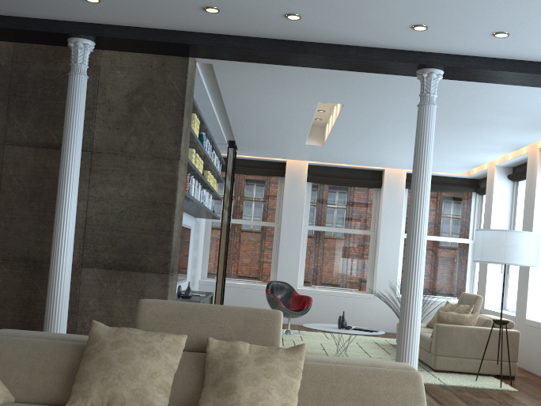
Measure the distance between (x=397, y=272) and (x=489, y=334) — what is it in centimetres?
457

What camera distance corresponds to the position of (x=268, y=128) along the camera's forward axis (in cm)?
985

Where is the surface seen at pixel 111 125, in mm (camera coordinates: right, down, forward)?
(-1384, -674, 6174)

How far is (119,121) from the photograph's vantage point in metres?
6.18

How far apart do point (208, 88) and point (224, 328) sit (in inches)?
186

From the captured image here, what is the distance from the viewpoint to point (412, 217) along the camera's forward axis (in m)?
5.84

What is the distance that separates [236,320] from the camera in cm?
373

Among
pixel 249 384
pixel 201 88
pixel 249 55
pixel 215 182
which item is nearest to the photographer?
pixel 249 384

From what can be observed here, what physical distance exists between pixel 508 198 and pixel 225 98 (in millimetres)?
5560

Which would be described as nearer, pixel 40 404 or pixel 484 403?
pixel 40 404

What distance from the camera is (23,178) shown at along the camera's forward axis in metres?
6.14

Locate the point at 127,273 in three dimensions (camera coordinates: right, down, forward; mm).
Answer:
(-1241, 613, 6078)

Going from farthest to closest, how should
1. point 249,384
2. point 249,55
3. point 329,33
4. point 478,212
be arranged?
point 478,212 → point 249,55 → point 329,33 → point 249,384

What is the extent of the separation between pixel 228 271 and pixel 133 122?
7275 mm

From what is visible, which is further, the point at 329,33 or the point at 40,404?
the point at 329,33

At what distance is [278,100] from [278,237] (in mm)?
5459

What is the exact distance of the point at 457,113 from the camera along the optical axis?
7909 millimetres

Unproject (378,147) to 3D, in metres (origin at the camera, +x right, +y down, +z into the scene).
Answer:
(1.63, -0.83, 10.64)

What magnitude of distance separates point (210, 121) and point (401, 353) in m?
4.98

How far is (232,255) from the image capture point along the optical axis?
43.3ft

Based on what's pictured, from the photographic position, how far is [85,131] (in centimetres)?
617

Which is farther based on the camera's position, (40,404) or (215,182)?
(215,182)

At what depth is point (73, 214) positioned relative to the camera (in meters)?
5.86
